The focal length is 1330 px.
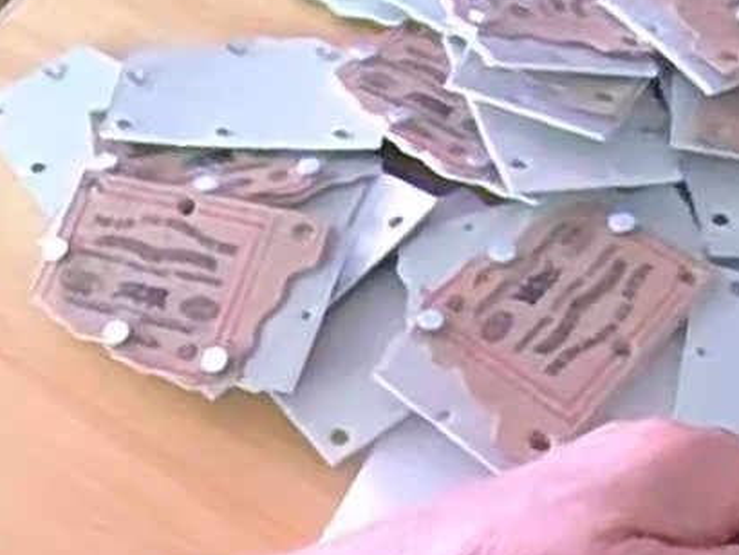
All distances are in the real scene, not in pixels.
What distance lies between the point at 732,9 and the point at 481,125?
83 millimetres

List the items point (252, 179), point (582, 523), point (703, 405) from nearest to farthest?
point (582, 523)
point (703, 405)
point (252, 179)

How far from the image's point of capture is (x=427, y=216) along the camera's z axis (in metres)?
0.381

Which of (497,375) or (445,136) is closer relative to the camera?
(497,375)

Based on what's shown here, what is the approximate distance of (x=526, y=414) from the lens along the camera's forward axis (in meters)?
0.339

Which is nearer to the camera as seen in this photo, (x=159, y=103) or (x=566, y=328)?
(x=566, y=328)

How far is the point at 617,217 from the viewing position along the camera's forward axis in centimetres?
37.3

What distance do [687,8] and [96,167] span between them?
0.604 feet

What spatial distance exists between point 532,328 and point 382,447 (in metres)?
0.051

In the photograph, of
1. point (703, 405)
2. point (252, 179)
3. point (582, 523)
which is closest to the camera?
point (582, 523)

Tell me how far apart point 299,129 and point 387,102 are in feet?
0.092

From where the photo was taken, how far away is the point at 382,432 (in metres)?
0.350

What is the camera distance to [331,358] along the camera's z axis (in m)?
0.357

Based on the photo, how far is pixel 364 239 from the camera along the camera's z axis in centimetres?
37.3

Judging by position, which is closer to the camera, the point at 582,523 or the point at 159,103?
the point at 582,523

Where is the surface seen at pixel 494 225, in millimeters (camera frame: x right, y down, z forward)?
(35, -15, 379)

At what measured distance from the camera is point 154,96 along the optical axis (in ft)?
1.354

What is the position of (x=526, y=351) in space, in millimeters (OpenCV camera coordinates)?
(41, 19, 352)

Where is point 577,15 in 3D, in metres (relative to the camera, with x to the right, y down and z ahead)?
(0.063, -0.080, 0.405)

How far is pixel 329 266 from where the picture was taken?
0.368 m

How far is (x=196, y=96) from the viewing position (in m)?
0.411

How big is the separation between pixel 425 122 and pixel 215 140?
0.064 m

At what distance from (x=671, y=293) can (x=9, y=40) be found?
23.3 cm
